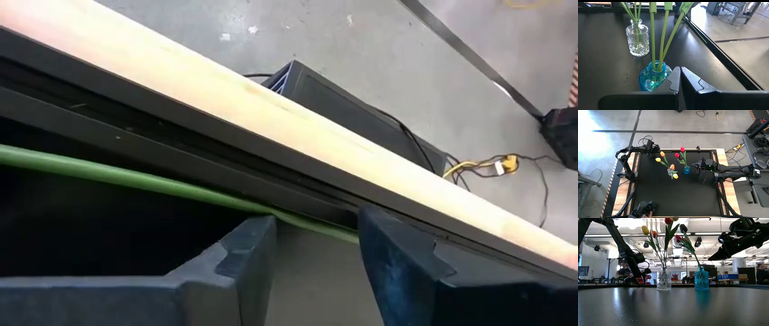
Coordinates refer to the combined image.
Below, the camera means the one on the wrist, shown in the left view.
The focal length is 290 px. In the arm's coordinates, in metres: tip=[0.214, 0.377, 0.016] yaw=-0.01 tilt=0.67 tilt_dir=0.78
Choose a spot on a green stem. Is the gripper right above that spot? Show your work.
Green stem: at (136, 176)
Going straight down, the gripper lands at: (317, 216)
Error right in the picture ~ -0.061 m
Error up in the picture ~ 0.013 m
Picture right, in the arm's axes = (cos(yaw), sin(yaw)) = (cos(-0.01), sin(-0.01)) = (1.000, -0.010)
Picture up, in the arm's axes = (-sin(yaw), cos(yaw)) = (0.010, 1.000)
Move = error right * picture right + error up * picture up = -0.061 * (1.000, -0.010) + 0.013 * (0.010, 1.000) = (-0.061, 0.014) m
Target = tip + move = (0.214, 0.377) + (-0.061, 0.014) = (0.153, 0.391) m
Distance to move = sqrt((-0.061)**2 + 0.014**2) = 0.063 m
Lined up (within 0.02 m)? 0.063 >= 0.02, so no
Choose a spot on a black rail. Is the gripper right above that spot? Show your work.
Black rail: at (181, 117)
Going straight down, the gripper lands at: (317, 216)
Error right in the picture ~ -0.049 m
Error up in the picture ~ 0.032 m
Picture right, in the arm's axes = (cos(yaw), sin(yaw)) = (cos(-0.01), sin(-0.01)) = (1.000, -0.010)
Picture up, in the arm's axes = (-sin(yaw), cos(yaw)) = (0.010, 1.000)
Move = error right * picture right + error up * picture up = -0.049 * (1.000, -0.010) + 0.032 * (0.010, 1.000) = (-0.049, 0.032) m
Target = tip + move = (0.214, 0.377) + (-0.049, 0.032) = (0.165, 0.409) m
Distance to move = sqrt((-0.049)**2 + 0.032**2) = 0.059 m
Lined up (within 0.02 m)? 0.059 >= 0.02, so no
